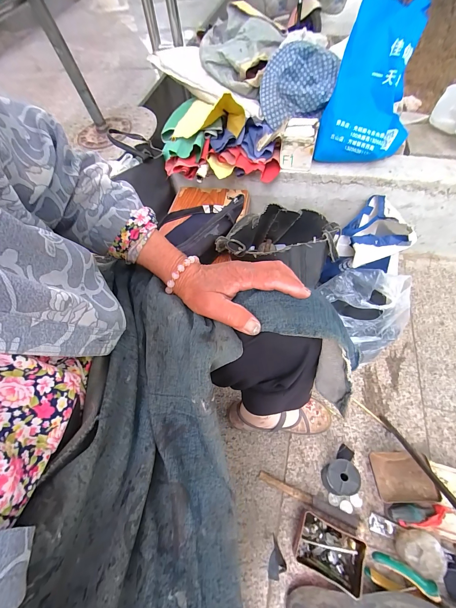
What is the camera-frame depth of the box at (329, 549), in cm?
49.2
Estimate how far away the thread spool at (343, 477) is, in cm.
53.4
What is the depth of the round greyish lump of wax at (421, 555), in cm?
47.2
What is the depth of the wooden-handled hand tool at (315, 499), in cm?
55.6
